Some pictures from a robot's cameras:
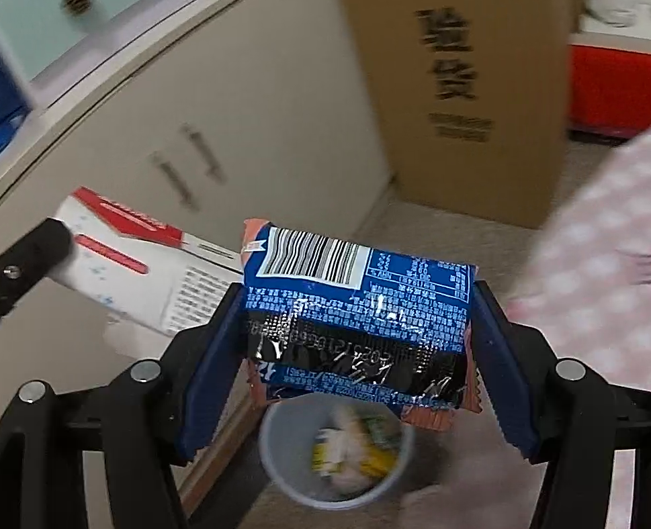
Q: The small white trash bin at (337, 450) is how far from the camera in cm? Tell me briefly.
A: It's roughly 77.2 centimeters from the lens.
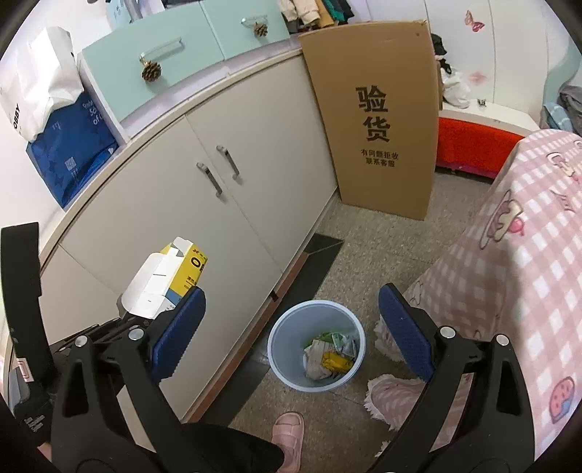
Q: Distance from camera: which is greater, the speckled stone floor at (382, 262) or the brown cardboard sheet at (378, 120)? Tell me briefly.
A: It's the speckled stone floor.
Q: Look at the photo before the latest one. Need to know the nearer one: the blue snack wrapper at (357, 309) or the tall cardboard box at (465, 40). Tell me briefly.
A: Closer: the blue snack wrapper
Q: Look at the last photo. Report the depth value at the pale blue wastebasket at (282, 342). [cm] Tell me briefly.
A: Roughly 57.7 centimeters from the viewpoint.
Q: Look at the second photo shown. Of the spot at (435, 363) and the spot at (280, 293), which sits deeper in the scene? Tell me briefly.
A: Probably the spot at (280, 293).
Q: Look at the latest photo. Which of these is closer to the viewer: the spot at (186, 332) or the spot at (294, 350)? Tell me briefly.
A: Pretty sure it's the spot at (186, 332).
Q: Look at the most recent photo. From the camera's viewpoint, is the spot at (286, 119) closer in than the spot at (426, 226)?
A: yep
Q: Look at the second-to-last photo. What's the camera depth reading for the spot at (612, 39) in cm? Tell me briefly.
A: The camera is 78.0 centimeters from the spot at (612, 39).
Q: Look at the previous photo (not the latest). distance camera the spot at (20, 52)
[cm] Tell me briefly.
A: Close to 42.1 centimeters.
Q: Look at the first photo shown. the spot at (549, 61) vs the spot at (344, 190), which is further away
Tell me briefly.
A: It's the spot at (344, 190).
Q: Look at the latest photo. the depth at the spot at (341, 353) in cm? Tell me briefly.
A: Around 62.3 centimeters.
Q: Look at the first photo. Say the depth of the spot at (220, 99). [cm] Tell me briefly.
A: The spot at (220, 99) sits about 63.2 centimeters away.
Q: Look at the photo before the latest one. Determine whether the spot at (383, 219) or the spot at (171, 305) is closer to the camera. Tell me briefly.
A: The spot at (171, 305), it seems.
